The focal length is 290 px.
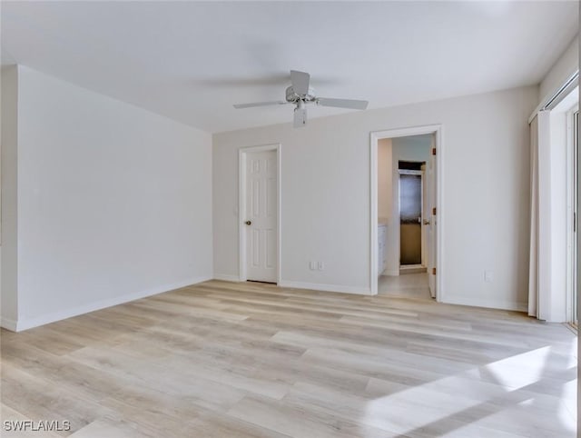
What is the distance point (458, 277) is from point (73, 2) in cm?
443

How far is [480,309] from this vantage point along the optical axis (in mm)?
3365

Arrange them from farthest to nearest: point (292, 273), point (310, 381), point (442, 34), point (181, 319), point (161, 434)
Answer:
point (292, 273) > point (181, 319) > point (442, 34) > point (310, 381) > point (161, 434)

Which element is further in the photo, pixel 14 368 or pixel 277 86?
pixel 277 86

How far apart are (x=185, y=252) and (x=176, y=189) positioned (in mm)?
1002

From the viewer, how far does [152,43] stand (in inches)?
94.5

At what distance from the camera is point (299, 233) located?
4.46 meters

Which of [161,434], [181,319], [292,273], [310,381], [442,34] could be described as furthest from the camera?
[292,273]

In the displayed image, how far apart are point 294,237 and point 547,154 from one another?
312 cm

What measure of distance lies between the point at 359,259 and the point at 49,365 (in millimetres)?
3386

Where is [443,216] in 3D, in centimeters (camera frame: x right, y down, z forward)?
(191, -3, 363)

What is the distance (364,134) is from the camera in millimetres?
4008

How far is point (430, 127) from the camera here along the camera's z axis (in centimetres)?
366

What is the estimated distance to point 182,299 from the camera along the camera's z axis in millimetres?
3871

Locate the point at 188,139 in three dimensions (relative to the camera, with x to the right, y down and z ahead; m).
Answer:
(-1.65, -1.28, 4.71)

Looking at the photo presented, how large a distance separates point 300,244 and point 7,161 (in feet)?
11.4

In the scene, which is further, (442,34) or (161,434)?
(442,34)

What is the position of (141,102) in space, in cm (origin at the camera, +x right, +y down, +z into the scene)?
(-190, -148, 371)

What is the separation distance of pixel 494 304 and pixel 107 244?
15.3 ft

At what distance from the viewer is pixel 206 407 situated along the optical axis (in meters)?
1.66

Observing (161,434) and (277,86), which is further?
(277,86)

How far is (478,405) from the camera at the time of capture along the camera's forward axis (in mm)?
1658

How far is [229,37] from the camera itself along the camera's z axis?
2.32 metres
